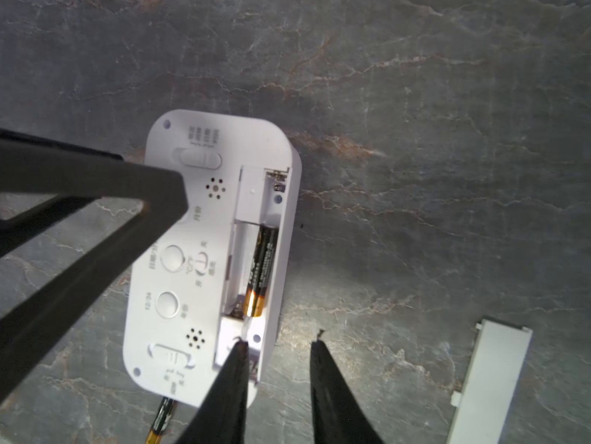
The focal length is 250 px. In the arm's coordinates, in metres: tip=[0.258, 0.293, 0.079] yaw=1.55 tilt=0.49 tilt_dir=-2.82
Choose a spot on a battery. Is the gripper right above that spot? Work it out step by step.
Battery: pixel (262, 269)
Spot straight below the gripper: (296, 299)
Error right in the image ≈ -0.012 m
Error up in the image ≈ 0.027 m
Image right, in the arm's axes = (cos(yaw), sin(yaw)) = (cos(1.55), sin(1.55)) = (0.021, 1.000)
Image up, in the arm's axes = (-sin(yaw), cos(yaw)) = (-1.000, 0.021)
Move = error right × image right + error up × image up = -0.012 × (0.021, 1.000) + 0.027 × (-1.000, 0.021) = (-0.027, -0.011) m
New position = tip + move = (0.258, 0.293) + (-0.027, -0.011) = (0.231, 0.282) m
Distance to move = √((-0.027)² + (-0.011)²) = 0.029 m
Lined up (within 0.02 m)? 0.029 ≥ 0.02, so no
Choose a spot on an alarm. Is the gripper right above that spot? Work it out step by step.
Alarm: pixel (188, 249)
Spot straight below the gripper: (296, 299)
Error right in the image ≈ -0.049 m
Error up in the image ≈ 0.035 m
Image right, in the arm's axes = (cos(yaw), sin(yaw)) = (cos(1.55), sin(1.55)) = (0.021, 1.000)
Image up, in the arm's axes = (-sin(yaw), cos(yaw)) = (-1.000, 0.021)
Move = error right × image right + error up × image up = -0.049 × (0.021, 1.000) + 0.035 × (-1.000, 0.021) = (-0.036, -0.048) m
New position = tip + move = (0.258, 0.293) + (-0.036, -0.048) = (0.222, 0.245) m
Distance to move = √((-0.036)² + (-0.048)²) = 0.060 m
Lined up (within 0.02 m)? 0.060 ≥ 0.02, so no
